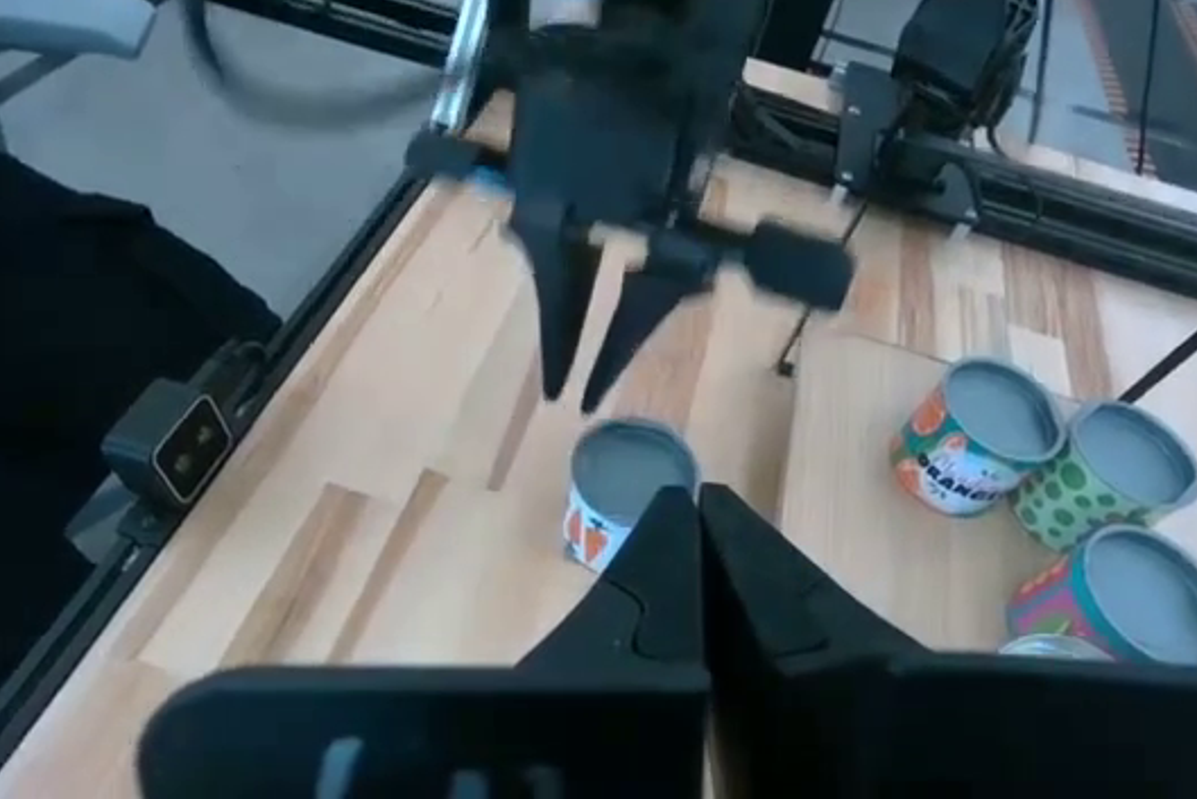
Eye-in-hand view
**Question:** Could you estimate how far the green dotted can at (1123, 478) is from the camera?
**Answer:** Measured from the camera, the green dotted can at (1123, 478) is 35.8 centimeters away.

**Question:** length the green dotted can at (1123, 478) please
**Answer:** End to end, the green dotted can at (1123, 478) spans about 8.3 centimeters.

